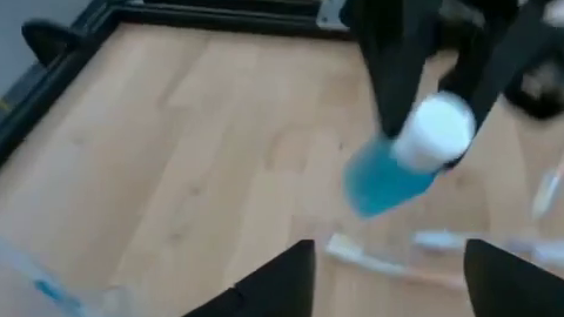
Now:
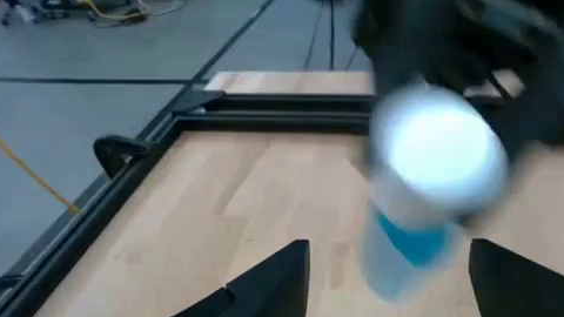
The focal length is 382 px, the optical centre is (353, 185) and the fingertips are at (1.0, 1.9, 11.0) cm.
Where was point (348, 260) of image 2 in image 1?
[280, 147]
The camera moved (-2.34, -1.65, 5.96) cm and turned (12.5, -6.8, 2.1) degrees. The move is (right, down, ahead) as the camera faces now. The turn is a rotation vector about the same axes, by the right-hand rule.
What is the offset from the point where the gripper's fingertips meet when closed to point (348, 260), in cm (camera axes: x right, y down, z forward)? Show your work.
In image 1: (280, 147)
Lens distortion: small
Corrected for the turn = (280, 147) rotated by (-12.5, 6.8, -2.1) degrees = (326, 233)
Parallax in y = 233 - 260 = -27 px
Pixels from centre = 233 - 185 = 48 px
Depth = (focal length * move down - pixels from centre * move ahead) / parallax = (382 * (-1.65) - 48 * 5.96) / (-27) = (-630.3 - 286.08) / (-27) = -916.38 / (-27) = 33.9 cm
Right of the camera = (x - centre x) * depth / focal length = (348 - 353) * 33.9 / 382 = -0.4 cm
Down from the camera = (y - centre y) * depth / focal length = (260 - 185) * 33.9 / 382 = 6.7 cm
Offset = (right, down, depth) - fingertips = (-0.4, 6.7, 33.9) - (1.0, 1.9, 11.0) = (-1.4, 4.8, 22.9) cm
If I closed now, would that point be between the fingertips? no
